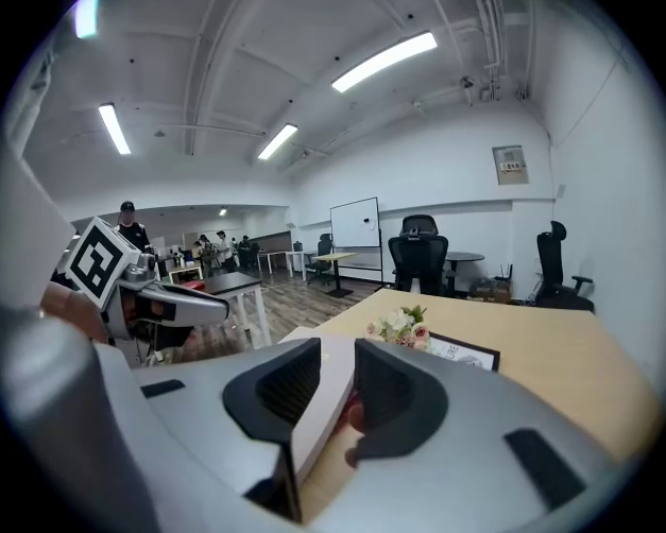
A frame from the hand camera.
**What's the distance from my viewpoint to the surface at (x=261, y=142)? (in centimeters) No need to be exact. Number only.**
293

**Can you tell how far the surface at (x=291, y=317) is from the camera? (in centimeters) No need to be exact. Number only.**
215

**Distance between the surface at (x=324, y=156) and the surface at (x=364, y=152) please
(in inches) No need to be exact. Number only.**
45

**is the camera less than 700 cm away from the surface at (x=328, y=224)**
Yep

